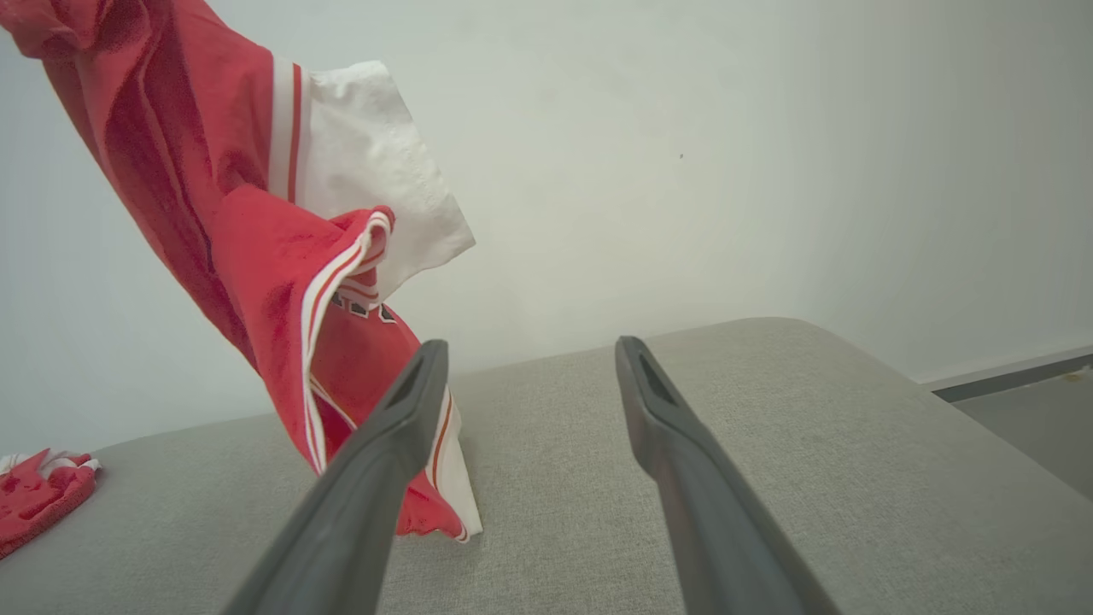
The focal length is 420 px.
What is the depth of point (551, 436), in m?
0.377
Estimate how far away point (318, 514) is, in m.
0.064
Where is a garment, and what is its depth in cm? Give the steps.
Position in the image: (263, 159)
Endpoints: (150, 245), (391, 81)
Apparent size = sqrt((391 - 150)^2 + (245 - 81)^2) = 292 px
True size: about 15.1 cm
Depth = focal length * true size / apparent size = 420 * 15.1 / 292 = 21.7 cm
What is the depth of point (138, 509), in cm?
38.6
